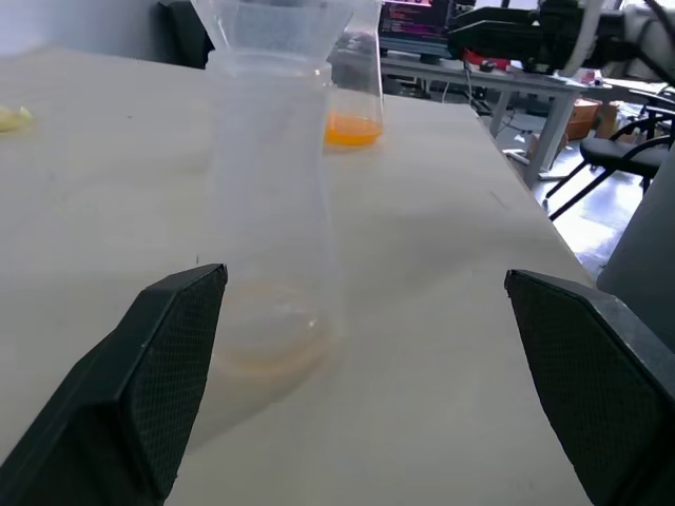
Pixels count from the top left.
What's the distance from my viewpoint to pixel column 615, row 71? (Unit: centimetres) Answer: The depth is 33.9 centimetres.
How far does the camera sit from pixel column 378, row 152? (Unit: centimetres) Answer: The depth is 45.6 centimetres.
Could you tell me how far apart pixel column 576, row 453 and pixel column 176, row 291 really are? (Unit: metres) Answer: Somewhere around 0.077 metres.
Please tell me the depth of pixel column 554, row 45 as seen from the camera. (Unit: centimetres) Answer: 32.5 centimetres, roughly.
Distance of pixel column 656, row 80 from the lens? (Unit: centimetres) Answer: Depth: 32.9 centimetres.
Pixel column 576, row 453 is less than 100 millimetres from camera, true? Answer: yep
